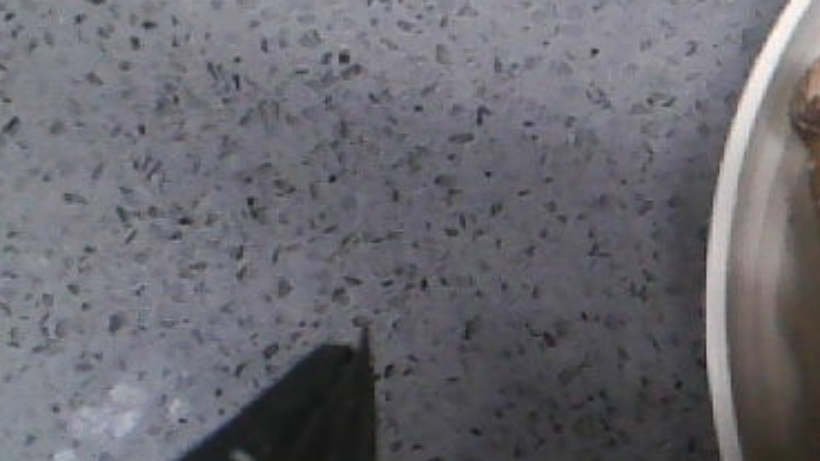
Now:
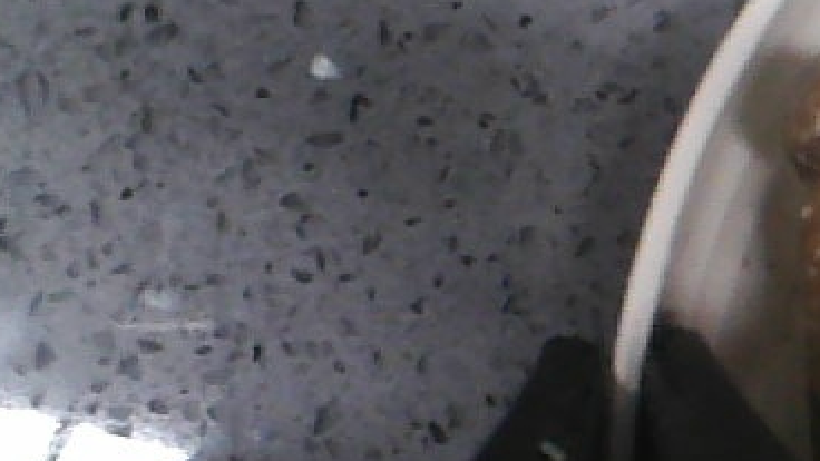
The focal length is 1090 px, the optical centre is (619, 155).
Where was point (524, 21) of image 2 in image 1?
[594, 54]
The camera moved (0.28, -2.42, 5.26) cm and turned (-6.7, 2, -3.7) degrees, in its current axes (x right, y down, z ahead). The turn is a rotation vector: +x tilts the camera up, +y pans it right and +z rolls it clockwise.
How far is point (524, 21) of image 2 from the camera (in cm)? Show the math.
In image 1: (594, 54)
Lens distortion: small
With the camera's turn undone = (594, 54) rotated by (6.7, -2, 3.7) degrees = (566, -79)
Disparity in y = -79 - 21 = -100 px
Pixels from centre = -79 - 155 = -234 px
Depth = (focal length * move down - pixels from centre * move ahead) / disparity = (1090 * (-2.42) - (-234) * 5.26) / (-100) = (-2637.8 - (-1230.84)) / (-100) = -1406.96 / (-100) = 14.1 cm
